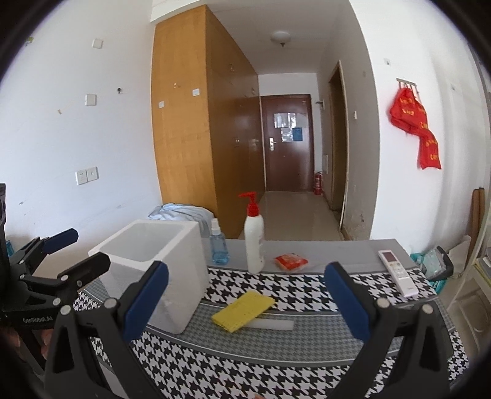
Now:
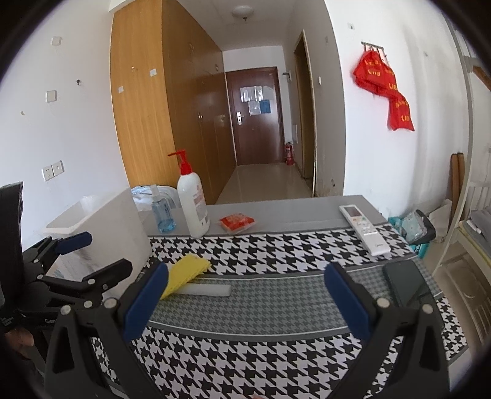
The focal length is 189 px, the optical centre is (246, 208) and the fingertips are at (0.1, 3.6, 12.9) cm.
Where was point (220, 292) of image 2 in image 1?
[284, 326]
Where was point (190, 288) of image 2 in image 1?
[256, 322]
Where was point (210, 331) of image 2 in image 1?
[277, 360]
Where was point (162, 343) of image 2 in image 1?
[232, 372]
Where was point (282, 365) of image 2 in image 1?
[337, 384]
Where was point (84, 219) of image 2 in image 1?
[161, 256]
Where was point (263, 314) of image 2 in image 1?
[322, 345]
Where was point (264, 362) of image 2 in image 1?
[323, 383]
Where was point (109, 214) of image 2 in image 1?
[180, 250]
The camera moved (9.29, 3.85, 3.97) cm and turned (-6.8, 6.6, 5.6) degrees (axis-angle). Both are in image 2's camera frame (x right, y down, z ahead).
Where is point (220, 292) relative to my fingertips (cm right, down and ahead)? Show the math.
Match in image 1: (284, 326)
Lens distortion: too large to triangulate
Depth ~ 26.6 cm
Right of the camera ~ -3.9 cm
Down from the camera ~ 12.7 cm
From the fingertips = (right, down, depth) - fingertips = (-3.9, 12.7, 26.6) - (0.1, 3.6, 12.9) = (-4.0, 9.1, 13.7) cm
Between the fingers? no
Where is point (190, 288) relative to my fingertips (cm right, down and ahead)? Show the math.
Match in image 1: (256, 322)
Lens distortion: too large to triangulate
Depth ~ 27.6 cm
Right of the camera ~ -9.0 cm
Down from the camera ~ 12.8 cm
From the fingertips = (right, down, depth) - fingertips = (-9.0, 12.8, 27.6) - (0.1, 3.6, 12.9) = (-9.1, 9.2, 14.7) cm
Between the fingers? no
